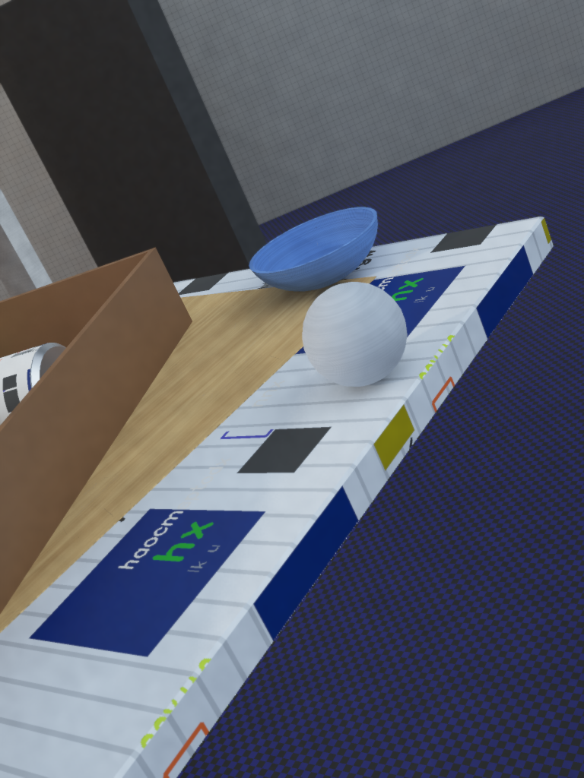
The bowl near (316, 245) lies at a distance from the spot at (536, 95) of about 2799 mm.
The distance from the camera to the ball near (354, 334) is 609 mm.
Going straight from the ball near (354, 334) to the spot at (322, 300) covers 34 mm.
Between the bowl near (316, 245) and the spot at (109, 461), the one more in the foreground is the spot at (109, 461).
